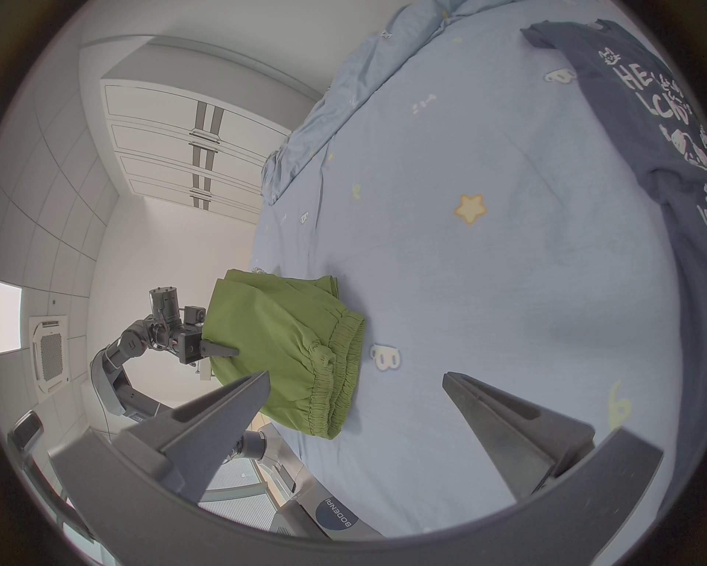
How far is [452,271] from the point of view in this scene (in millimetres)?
182

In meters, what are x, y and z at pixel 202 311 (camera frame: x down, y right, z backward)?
(0.052, -0.283, -0.300)

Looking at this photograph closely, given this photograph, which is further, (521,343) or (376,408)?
(376,408)

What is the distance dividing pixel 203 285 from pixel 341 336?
2.768 metres

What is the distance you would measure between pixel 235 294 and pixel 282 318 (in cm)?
9.8

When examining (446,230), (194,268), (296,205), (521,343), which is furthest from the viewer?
(194,268)

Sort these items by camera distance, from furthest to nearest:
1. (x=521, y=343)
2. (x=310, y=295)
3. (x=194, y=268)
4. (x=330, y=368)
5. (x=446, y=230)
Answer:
(x=194, y=268), (x=310, y=295), (x=330, y=368), (x=446, y=230), (x=521, y=343)

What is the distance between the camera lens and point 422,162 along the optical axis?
0.230 meters

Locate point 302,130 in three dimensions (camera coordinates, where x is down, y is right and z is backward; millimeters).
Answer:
(-588, -192, -604)

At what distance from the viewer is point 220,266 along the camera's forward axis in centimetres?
229.9

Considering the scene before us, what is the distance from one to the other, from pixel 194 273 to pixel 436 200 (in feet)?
9.479

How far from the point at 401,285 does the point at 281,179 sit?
2.826 feet

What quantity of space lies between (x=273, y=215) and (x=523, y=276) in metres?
0.958

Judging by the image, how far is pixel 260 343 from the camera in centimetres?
26.9

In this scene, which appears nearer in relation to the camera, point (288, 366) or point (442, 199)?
point (442, 199)

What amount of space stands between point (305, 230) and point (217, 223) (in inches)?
97.76

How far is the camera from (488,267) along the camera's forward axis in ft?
0.504

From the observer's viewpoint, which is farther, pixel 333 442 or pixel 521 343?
pixel 333 442

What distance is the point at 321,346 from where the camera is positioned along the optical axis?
236 mm

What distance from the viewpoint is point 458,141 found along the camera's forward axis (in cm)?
18.9

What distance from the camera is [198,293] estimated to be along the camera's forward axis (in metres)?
2.133

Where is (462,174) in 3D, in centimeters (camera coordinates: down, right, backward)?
(-12.5, 12.7, -18.3)

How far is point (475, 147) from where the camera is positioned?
6.76 inches
